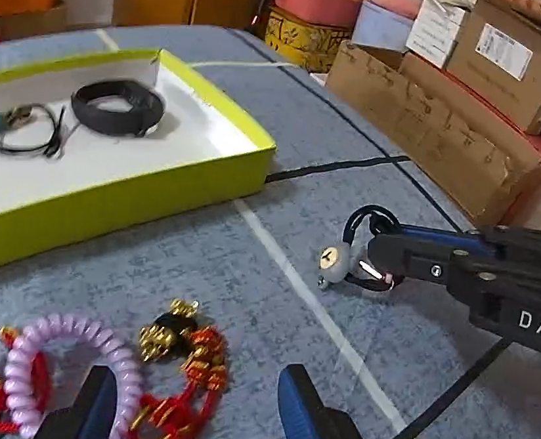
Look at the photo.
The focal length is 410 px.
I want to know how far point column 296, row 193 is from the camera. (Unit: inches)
approximately 9.8 in

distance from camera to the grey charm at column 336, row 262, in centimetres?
approximately 19.4 cm

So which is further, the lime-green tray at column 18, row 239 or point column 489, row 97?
point column 489, row 97

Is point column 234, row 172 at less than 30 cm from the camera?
yes

